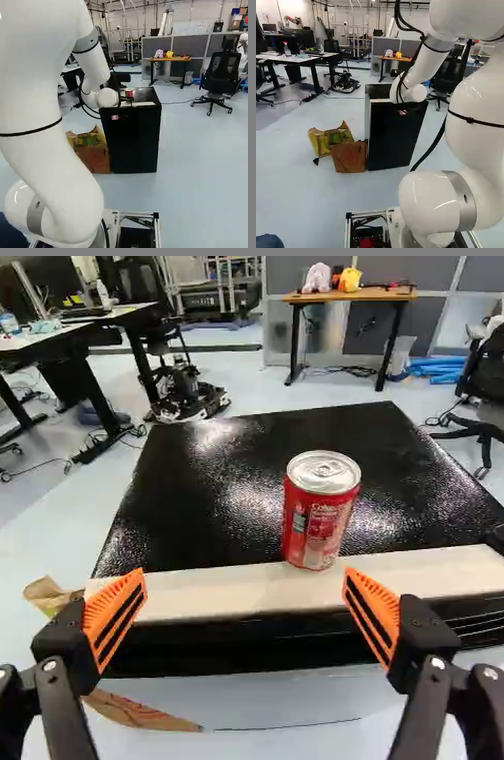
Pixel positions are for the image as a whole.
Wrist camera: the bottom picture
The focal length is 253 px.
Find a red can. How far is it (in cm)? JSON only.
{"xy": [318, 514], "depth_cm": 19.2}
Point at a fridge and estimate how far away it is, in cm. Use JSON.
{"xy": [212, 499], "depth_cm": 33.9}
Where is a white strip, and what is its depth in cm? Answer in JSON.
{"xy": [212, 591], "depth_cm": 24.4}
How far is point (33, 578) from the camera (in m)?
1.26
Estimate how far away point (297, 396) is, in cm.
242.6
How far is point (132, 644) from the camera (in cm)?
22.7
